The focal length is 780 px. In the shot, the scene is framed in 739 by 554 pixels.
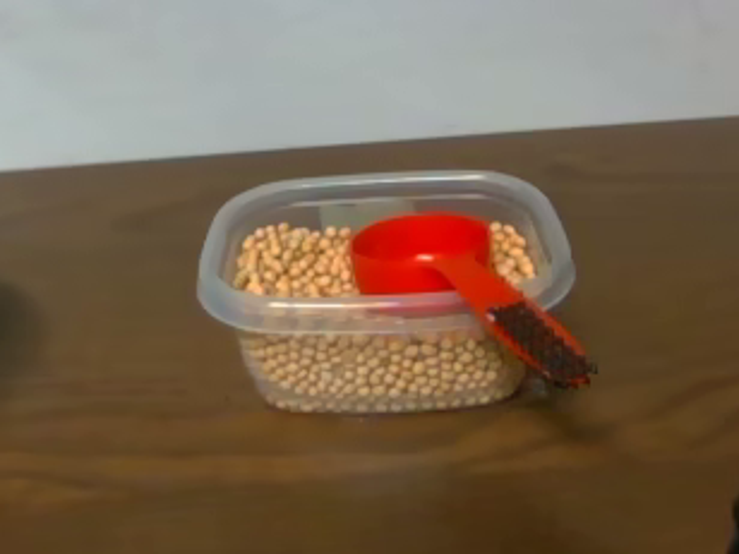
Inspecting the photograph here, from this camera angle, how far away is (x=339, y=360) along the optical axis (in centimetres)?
32.7

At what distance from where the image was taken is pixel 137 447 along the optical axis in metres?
0.343

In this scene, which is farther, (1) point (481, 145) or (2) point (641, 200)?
(1) point (481, 145)

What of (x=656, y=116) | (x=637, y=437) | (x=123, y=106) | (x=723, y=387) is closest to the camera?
(x=637, y=437)

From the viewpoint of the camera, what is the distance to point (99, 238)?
1.666 feet

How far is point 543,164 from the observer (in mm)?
574

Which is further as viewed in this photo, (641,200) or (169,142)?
(169,142)

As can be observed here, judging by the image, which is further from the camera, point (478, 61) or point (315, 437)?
point (478, 61)

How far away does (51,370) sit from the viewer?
391 mm

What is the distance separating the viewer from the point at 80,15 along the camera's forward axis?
55.0cm

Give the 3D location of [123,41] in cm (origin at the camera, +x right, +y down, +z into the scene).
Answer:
(-18.1, -17.3, 56.2)

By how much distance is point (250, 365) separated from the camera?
345 millimetres

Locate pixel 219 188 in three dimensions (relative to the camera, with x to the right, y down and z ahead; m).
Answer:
(-0.110, -0.065, 0.563)

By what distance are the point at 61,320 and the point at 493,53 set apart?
367 mm

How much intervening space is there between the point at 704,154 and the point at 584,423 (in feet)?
1.025

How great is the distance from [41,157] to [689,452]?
50.8cm

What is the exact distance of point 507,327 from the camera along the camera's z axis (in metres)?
0.275

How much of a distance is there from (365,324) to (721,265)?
24.5 centimetres

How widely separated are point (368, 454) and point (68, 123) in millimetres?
399

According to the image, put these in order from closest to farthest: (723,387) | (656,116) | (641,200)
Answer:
(723,387) < (641,200) < (656,116)

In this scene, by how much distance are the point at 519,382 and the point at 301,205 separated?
0.450 feet

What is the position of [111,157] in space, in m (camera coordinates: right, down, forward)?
(-0.206, -0.096, 0.609)

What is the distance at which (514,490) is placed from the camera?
1.030 ft
